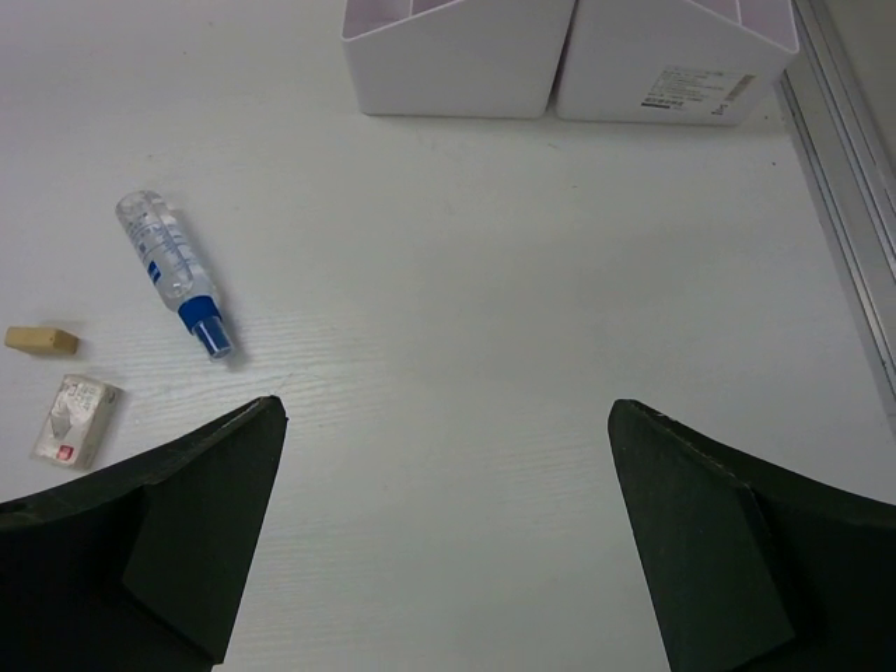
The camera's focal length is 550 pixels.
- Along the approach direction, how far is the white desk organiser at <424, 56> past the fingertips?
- roughly 288 mm
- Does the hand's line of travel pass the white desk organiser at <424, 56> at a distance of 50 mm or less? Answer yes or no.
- yes
